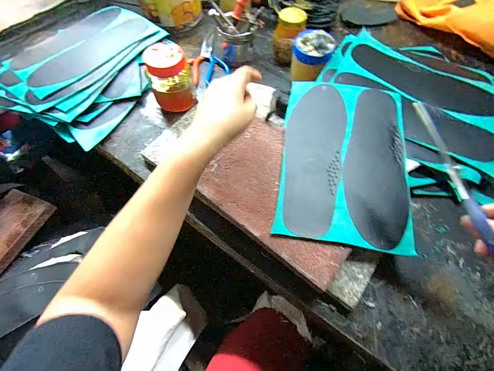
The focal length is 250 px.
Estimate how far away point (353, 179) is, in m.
0.39
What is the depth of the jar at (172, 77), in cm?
47.4
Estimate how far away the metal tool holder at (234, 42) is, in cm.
55.7
